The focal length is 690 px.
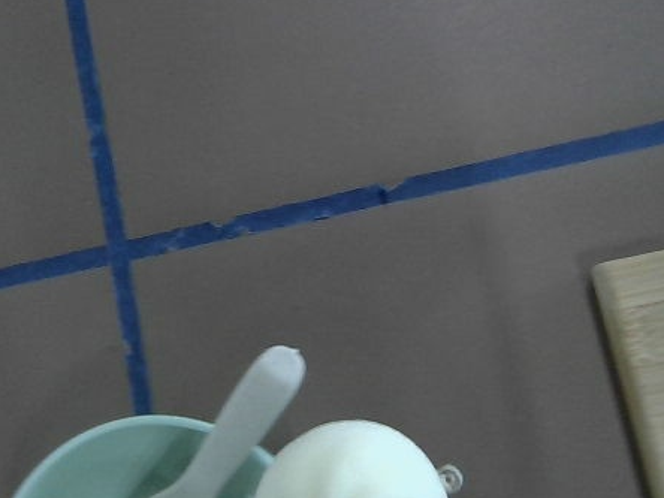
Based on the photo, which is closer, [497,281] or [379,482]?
[379,482]

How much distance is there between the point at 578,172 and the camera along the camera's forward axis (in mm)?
302

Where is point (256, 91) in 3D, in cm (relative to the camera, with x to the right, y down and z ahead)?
(-3.6, -7.5, 32.5)

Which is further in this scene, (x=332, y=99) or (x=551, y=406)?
(x=332, y=99)

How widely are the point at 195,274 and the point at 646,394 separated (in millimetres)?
197

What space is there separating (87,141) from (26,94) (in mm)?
43

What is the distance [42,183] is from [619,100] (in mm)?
271

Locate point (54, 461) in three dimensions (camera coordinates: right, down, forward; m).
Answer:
(-0.106, 0.081, 0.263)

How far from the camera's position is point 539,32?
31.0 centimetres

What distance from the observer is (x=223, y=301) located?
317mm

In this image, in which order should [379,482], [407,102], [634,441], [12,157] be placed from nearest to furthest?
[379,482]
[634,441]
[407,102]
[12,157]

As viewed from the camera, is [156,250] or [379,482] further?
[156,250]

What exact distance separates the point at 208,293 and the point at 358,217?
3.05 inches

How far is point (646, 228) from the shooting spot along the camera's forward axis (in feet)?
0.970

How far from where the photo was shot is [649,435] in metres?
0.276

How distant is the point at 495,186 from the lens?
306 millimetres

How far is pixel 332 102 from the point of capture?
12.57 inches

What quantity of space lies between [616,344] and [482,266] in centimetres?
6.1

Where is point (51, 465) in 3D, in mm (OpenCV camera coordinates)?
(-107, 83, 264)

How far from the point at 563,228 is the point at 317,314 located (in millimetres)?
113

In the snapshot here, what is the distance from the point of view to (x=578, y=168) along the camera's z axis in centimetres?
30.2

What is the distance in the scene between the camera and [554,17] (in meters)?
0.309

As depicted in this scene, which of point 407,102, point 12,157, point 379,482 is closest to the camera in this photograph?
point 379,482
